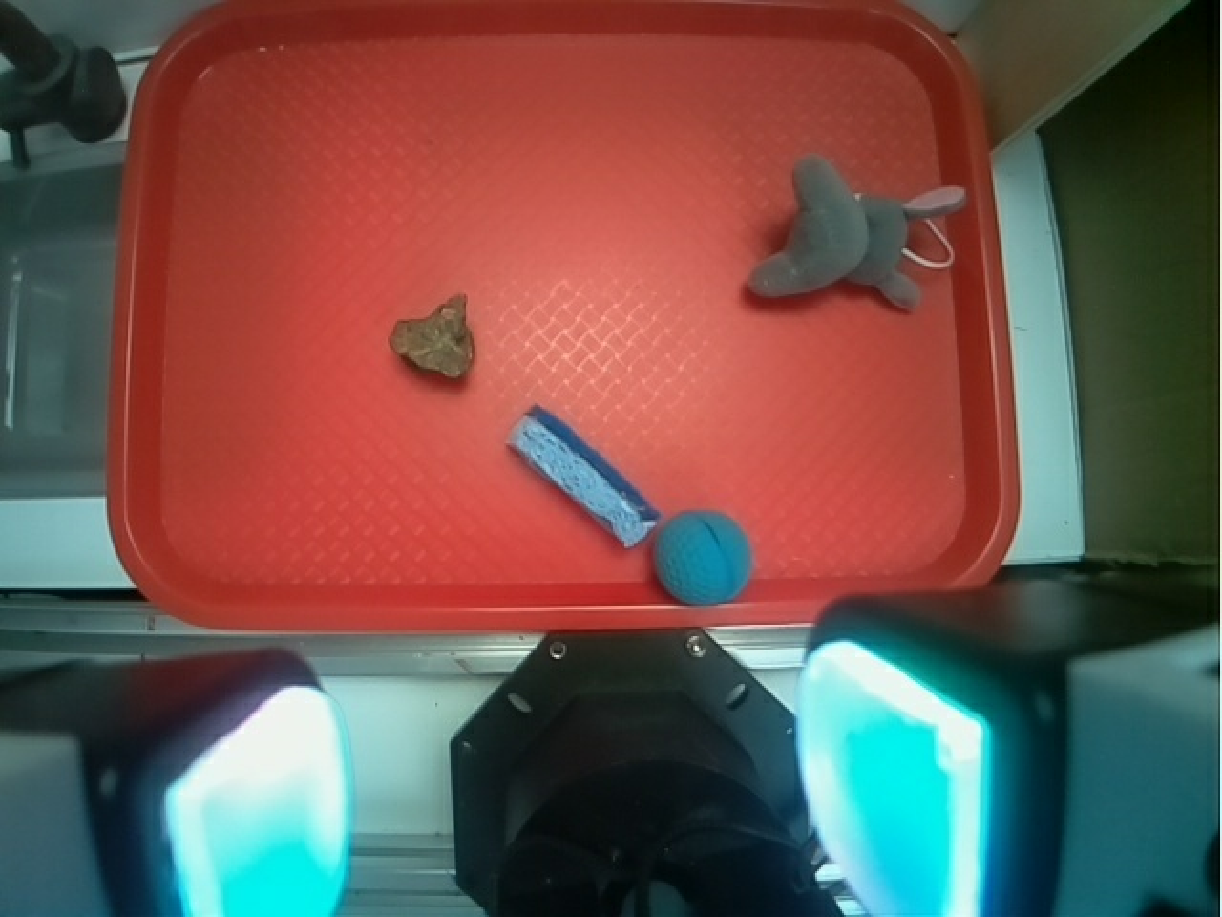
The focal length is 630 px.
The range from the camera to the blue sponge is 255 millimetres.
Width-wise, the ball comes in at 39 millimetres.
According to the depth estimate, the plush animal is 245 millimetres from the camera.
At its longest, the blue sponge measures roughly 69 millimetres.
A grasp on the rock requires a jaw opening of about 29 millimetres.
